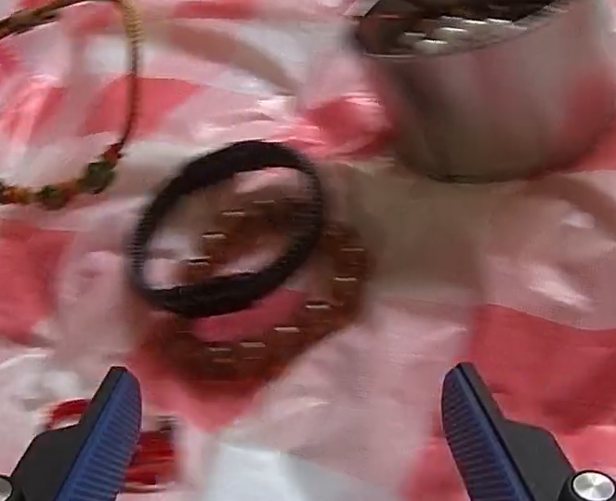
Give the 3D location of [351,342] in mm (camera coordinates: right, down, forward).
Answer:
(12, 25, 158)

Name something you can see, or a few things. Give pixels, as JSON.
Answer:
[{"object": "brown beaded bracelet", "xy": [293, 329]}, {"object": "black bangle", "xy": [229, 227]}, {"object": "braided cord bracelet", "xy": [66, 97]}]

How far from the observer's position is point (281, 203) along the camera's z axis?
0.202m

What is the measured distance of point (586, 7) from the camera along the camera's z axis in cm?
14.8

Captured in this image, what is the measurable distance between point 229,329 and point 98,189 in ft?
0.343

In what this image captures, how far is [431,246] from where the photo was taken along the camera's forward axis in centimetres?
16.9

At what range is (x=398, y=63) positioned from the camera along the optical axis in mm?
166

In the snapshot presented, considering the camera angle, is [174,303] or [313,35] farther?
[313,35]

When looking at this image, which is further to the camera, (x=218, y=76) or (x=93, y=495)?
(x=218, y=76)

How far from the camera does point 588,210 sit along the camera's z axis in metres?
0.149

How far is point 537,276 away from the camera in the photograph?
144 millimetres

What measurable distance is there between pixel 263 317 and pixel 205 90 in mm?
145

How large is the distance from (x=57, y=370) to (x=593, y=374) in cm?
17.2

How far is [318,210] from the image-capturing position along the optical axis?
0.180 m

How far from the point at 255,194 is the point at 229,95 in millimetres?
83

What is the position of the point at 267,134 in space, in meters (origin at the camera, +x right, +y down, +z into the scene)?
(-0.018, -0.051, 0.246)

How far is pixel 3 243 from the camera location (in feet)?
0.803

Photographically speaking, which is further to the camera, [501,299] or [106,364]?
[106,364]
